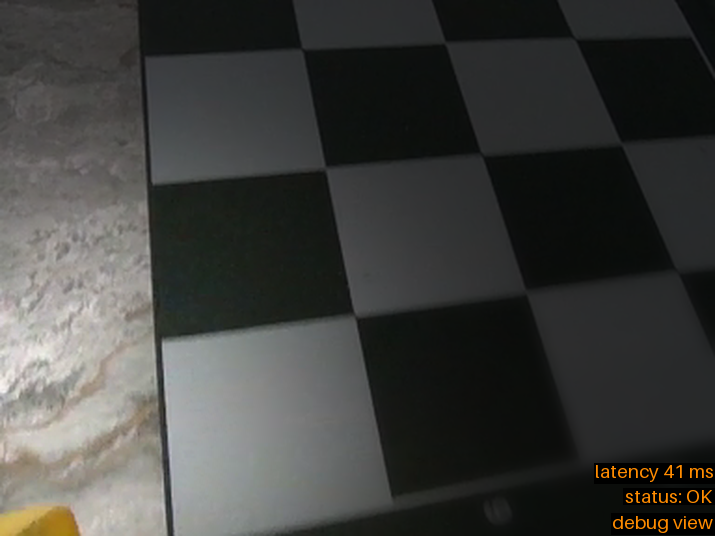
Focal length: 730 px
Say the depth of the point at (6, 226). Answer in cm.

The z-distance from the camera to the point at (6, 226) is 20.9 centimetres.

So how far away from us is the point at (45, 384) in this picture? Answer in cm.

Seen from the camera, the point at (45, 384) lies at a depth of 18.8 centimetres.

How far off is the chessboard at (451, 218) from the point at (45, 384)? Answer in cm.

From the point at (45, 384) to the chessboard at (451, 218) it is 10.8 centimetres.

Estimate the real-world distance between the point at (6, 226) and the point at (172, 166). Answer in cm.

Measured point to point, the point at (6, 226) and the point at (172, 166) are 6.5 centimetres apart.

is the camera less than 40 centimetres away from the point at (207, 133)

yes

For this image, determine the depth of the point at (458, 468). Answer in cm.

The point at (458, 468) appears at a camera distance of 14.3 centimetres.

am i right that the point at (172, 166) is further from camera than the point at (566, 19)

no

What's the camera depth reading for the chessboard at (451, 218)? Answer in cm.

Relative to the camera, the chessboard at (451, 218) sits at a depth of 17.2 centimetres.

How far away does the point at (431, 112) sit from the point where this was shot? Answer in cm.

From where the picture was taken, the point at (431, 112) is about 18.8 centimetres away.

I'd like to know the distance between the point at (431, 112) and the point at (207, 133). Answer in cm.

The direct distance between the point at (431, 112) and the point at (207, 133) works out to 5.6 centimetres.

